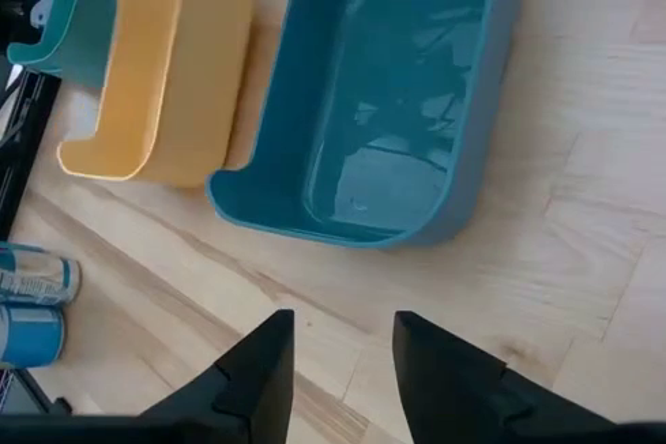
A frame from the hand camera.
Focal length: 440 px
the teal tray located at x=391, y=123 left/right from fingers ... right by 0.045 metres
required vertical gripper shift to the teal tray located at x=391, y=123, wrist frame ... up by 0.032 metres
